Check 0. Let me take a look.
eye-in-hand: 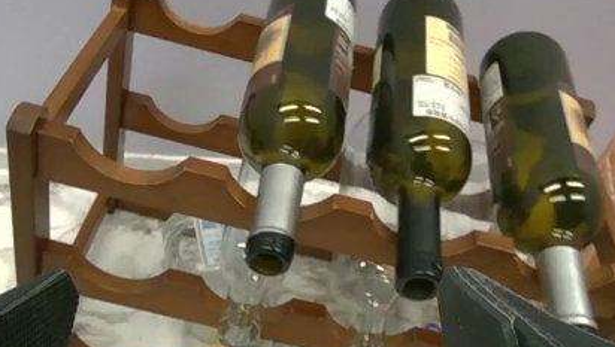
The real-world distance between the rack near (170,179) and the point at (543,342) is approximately 32 centimeters.
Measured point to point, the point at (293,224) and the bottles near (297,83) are 11 centimeters apart.
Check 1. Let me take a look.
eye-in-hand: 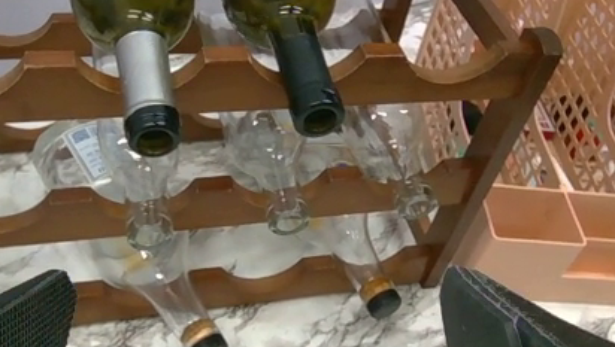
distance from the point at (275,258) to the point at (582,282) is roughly 28 centimeters
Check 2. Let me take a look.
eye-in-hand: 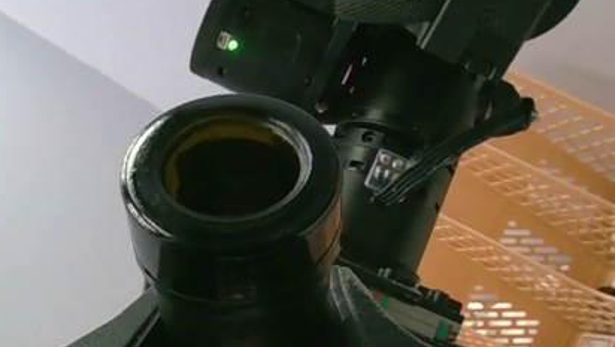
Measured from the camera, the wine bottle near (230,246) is 8 centimeters away.
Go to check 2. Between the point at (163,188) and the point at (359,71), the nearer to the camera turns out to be the point at (163,188).
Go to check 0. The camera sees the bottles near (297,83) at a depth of 44 centimeters.
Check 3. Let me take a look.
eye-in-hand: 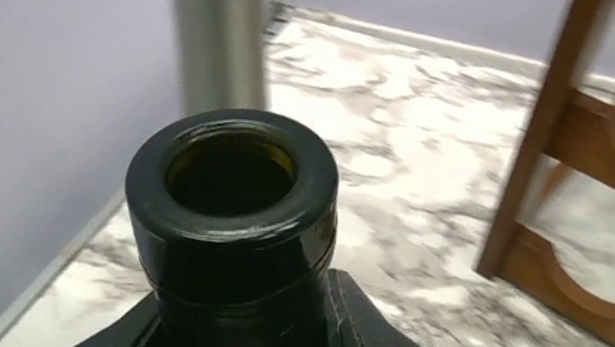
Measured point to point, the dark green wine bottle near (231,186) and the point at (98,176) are 45 centimeters apart.
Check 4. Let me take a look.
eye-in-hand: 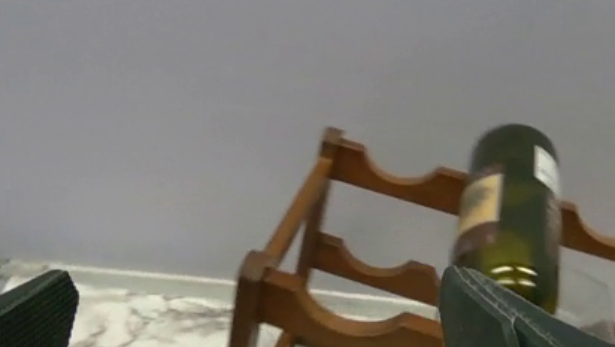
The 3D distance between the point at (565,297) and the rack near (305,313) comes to 31 centimeters.
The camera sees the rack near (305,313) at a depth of 41 centimeters.
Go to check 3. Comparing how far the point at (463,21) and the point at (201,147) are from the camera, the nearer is the point at (201,147).
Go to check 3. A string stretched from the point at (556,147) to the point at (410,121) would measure 22 centimeters.
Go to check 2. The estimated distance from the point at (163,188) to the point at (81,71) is 87 centimeters.
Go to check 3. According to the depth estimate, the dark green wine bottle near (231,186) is 10 centimeters from the camera.
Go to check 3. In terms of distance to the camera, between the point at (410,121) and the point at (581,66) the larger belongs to the point at (410,121).
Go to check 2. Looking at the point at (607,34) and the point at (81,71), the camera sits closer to the point at (607,34).
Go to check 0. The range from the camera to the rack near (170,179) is 40 centimeters.
